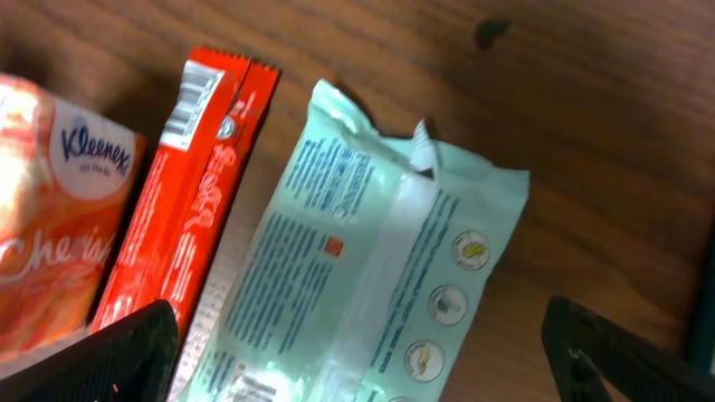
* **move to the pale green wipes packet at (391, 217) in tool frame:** 0.5 in to the right, 0.7 in up, 1.2 in forward.
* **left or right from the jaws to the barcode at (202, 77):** Left.
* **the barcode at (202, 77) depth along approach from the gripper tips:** 2.6 in.
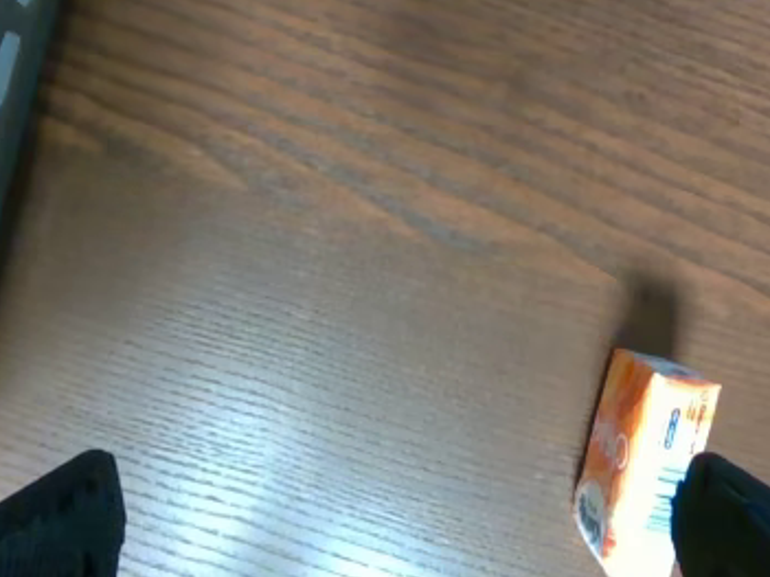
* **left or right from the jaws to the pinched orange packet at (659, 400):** Right.
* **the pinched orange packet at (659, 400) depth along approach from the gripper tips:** 4.9 in.
